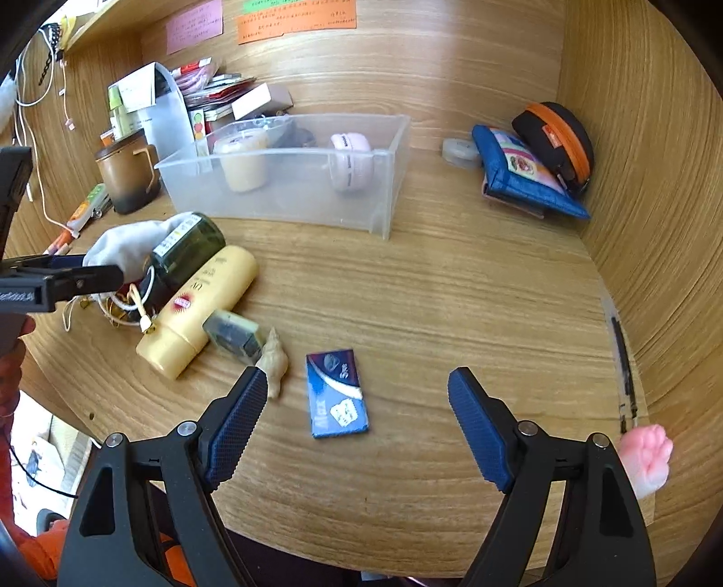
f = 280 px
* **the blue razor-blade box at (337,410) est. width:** 2.6 centimetres
